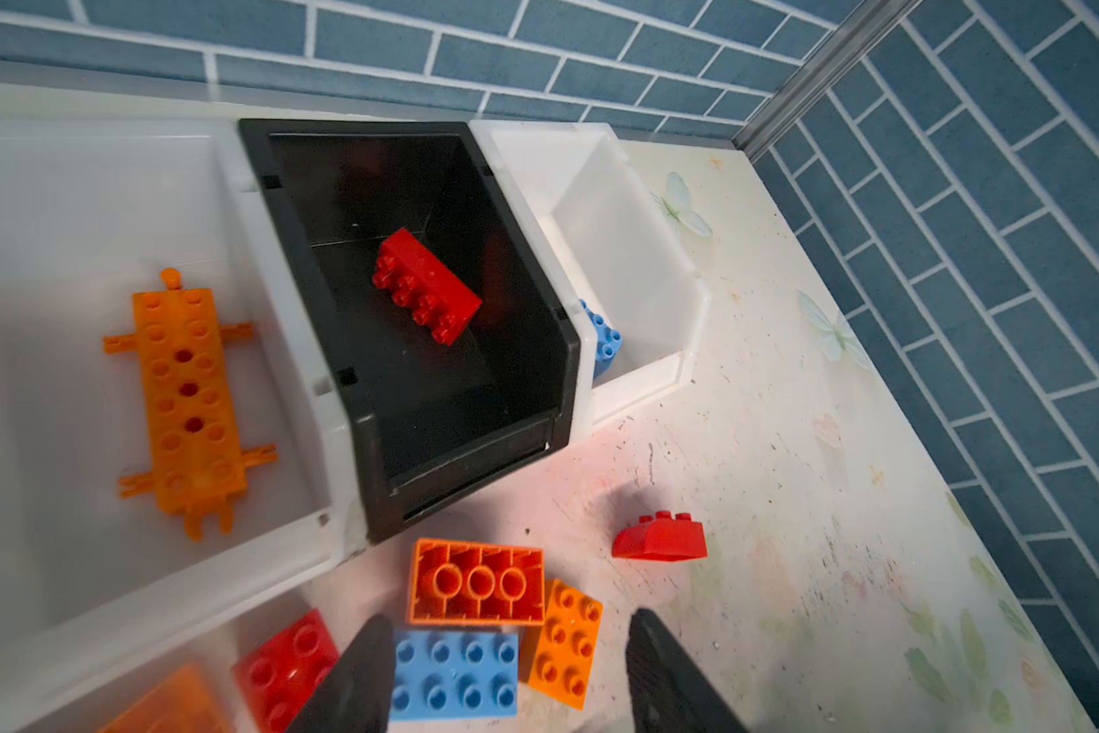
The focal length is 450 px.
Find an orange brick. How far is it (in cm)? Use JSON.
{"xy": [558, 647], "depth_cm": 22.3}
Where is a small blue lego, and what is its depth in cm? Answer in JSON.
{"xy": [612, 333], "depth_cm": 31.8}
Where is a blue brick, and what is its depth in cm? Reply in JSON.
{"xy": [1002, 383], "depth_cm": 47.7}
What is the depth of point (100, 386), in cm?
20.2
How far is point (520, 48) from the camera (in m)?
0.38
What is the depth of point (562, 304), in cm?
23.6
